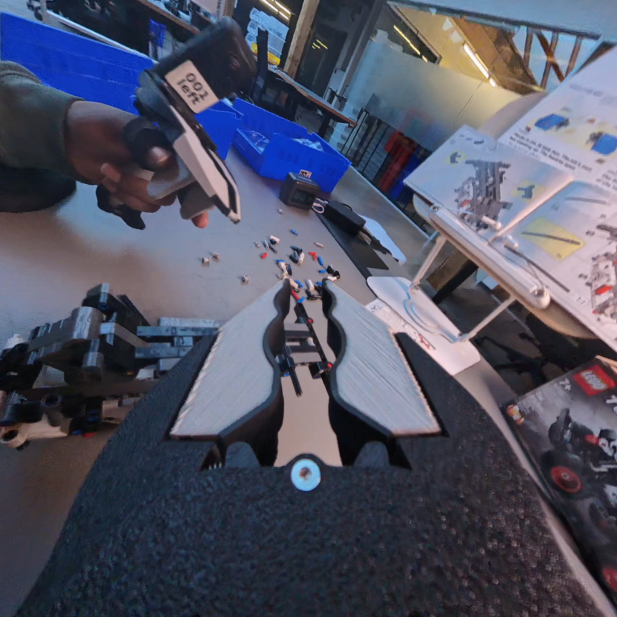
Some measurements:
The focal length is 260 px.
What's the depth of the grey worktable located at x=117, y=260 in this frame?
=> Roughly 27.8cm from the viewpoint.
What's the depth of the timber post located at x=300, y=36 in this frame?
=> Roughly 435.5cm from the viewpoint.
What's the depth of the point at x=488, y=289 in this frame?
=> Roughly 350.0cm from the viewpoint.
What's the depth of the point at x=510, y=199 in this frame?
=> Roughly 37.0cm from the viewpoint.
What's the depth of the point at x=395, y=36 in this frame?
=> Roughly 449.2cm from the viewpoint.
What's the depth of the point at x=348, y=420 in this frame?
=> Roughly 7.1cm from the viewpoint.
